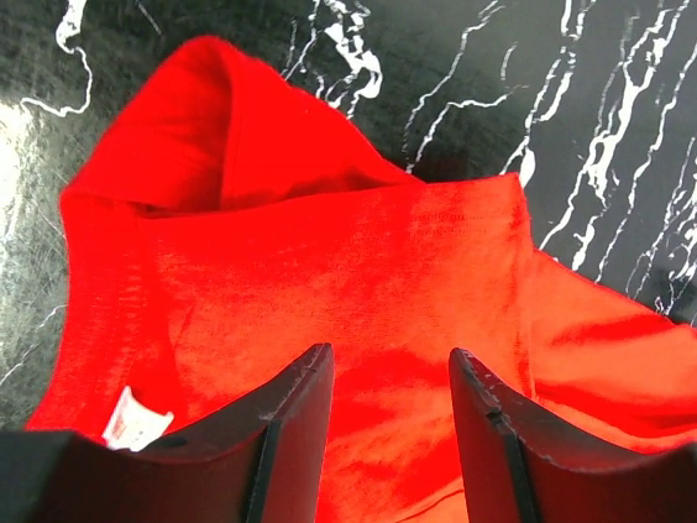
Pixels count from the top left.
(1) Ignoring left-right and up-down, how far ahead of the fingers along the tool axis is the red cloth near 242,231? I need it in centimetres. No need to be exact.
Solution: 5 centimetres
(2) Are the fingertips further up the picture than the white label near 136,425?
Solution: Yes
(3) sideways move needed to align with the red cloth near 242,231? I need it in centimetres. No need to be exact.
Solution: Left by 6 centimetres
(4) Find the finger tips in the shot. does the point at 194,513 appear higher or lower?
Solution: Lower
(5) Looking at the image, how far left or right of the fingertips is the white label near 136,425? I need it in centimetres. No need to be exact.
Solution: Left by 10 centimetres
